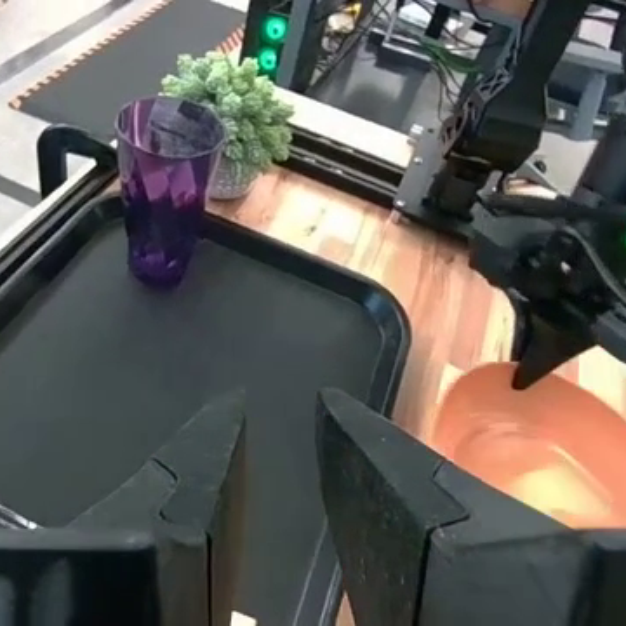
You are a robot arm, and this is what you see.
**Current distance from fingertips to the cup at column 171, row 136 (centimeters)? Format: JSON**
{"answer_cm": 44.3}

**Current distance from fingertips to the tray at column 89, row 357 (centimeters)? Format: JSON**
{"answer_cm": 40.7}

